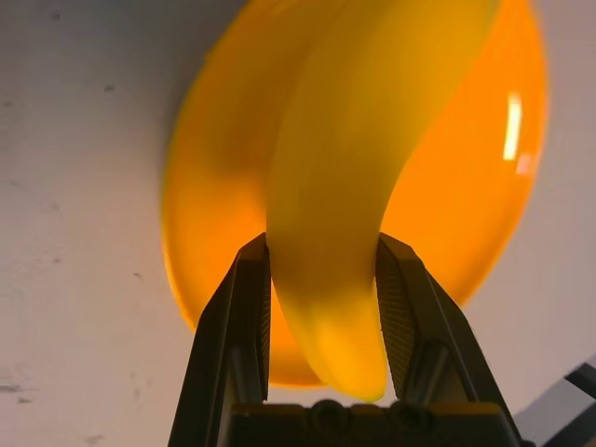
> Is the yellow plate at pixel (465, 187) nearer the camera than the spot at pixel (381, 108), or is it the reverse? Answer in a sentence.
Measured from the camera, the closer of the yellow plate at pixel (465, 187) and the spot at pixel (381, 108) is the spot at pixel (381, 108).
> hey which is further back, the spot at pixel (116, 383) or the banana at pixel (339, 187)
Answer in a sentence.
Between the spot at pixel (116, 383) and the banana at pixel (339, 187), the object deeper in the scene is the spot at pixel (116, 383).
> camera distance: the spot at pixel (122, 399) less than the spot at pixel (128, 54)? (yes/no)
No.
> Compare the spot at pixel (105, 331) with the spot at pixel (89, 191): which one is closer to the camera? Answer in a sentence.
Comparing the spot at pixel (105, 331) and the spot at pixel (89, 191), the smaller distance from the camera belongs to the spot at pixel (89, 191).
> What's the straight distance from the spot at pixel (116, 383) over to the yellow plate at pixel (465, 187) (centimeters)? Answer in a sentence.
The straight-line distance between the spot at pixel (116, 383) and the yellow plate at pixel (465, 187) is 19.7 centimetres.
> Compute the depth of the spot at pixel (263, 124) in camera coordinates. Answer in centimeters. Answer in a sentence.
Looking through the camera, the spot at pixel (263, 124) is about 13.5 centimetres away.
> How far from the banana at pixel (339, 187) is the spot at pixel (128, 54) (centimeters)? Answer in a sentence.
From the spot at pixel (128, 54) to the banana at pixel (339, 187) it is 7.9 centimetres.
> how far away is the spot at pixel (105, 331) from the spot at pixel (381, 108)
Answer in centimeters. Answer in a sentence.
The real-world distance between the spot at pixel (381, 108) and the spot at pixel (105, 331) is approximately 13.4 centimetres.
